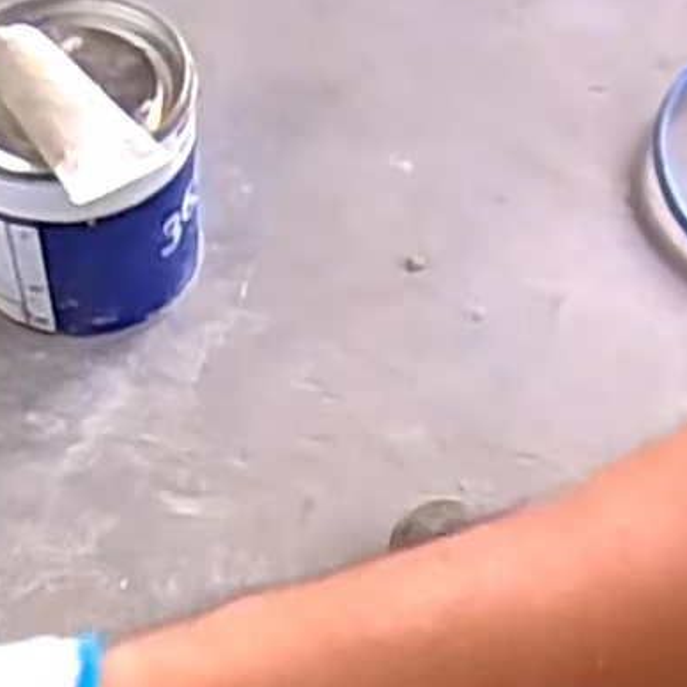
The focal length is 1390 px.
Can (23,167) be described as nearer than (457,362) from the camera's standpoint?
Yes

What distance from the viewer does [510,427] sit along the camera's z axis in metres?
0.857

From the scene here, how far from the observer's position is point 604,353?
893 mm

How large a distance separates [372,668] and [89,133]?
0.547 meters

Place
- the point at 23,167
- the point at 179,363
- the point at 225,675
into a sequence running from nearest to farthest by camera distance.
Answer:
the point at 225,675 < the point at 23,167 < the point at 179,363

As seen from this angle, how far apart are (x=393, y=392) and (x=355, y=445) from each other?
45mm

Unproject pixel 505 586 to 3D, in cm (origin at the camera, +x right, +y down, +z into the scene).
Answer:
(3.2, 4.8, 27.5)

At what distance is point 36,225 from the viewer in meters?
0.798

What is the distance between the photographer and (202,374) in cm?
87.9

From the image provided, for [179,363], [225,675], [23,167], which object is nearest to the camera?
[225,675]

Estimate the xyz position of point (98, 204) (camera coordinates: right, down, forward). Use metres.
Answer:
(-0.133, -0.076, 0.757)

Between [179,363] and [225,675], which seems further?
[179,363]

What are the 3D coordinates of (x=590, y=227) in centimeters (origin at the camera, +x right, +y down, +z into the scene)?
(16.8, -7.9, 94.7)

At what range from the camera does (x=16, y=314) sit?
87.5 cm

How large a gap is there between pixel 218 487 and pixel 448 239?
240 mm

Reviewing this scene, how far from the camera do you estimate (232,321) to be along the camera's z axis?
910 mm

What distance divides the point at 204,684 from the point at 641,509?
100 mm

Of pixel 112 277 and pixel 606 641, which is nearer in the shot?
pixel 606 641

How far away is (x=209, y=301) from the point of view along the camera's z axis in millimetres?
913

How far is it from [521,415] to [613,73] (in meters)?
0.335

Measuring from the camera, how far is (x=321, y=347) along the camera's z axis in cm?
89.1

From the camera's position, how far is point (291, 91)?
1.019 m

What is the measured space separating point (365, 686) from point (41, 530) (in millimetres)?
572
